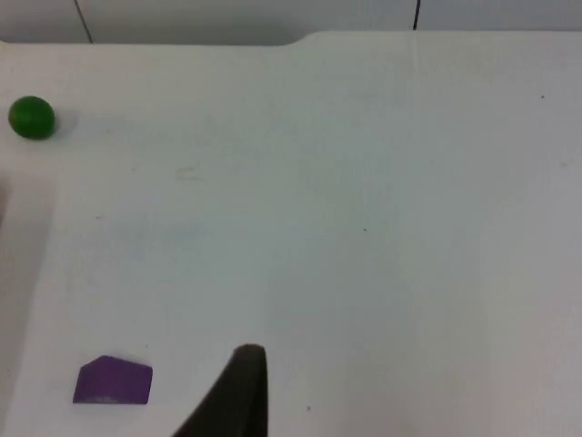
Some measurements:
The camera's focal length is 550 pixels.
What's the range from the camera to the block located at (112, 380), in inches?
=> approx. 16.3 in
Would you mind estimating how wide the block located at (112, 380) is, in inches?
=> approx. 1.3 in
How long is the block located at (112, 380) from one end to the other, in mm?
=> approx. 57 mm
